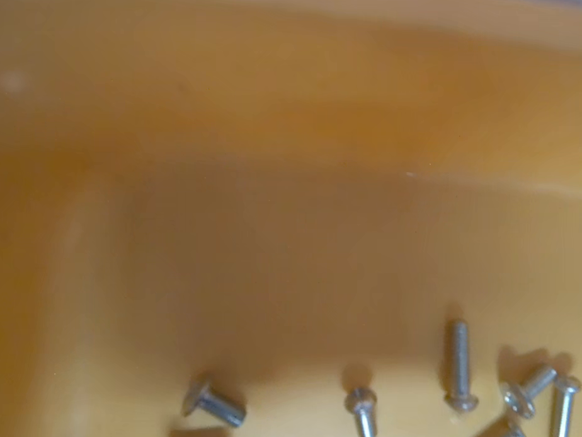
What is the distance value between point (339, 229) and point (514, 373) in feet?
0.219

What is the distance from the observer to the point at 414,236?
115 mm

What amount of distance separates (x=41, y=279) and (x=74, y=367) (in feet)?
0.074

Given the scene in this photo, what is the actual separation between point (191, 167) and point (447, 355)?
0.086m

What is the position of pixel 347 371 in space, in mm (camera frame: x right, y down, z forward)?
(16, 41, 117)

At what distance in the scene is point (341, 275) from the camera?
116mm

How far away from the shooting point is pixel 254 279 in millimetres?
116

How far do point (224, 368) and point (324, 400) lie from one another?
29 millimetres

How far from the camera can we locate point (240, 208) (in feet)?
0.380

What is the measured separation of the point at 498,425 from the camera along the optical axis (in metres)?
0.116

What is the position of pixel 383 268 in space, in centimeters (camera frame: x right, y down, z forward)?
(2.7, 1.3, 11.6)

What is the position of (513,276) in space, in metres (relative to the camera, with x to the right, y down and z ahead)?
(0.066, 0.016, 0.115)

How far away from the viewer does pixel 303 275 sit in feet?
0.381

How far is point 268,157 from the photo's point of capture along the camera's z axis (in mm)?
113

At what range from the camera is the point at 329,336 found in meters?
0.117

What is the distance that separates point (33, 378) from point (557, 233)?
0.143m

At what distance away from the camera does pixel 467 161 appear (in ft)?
0.359
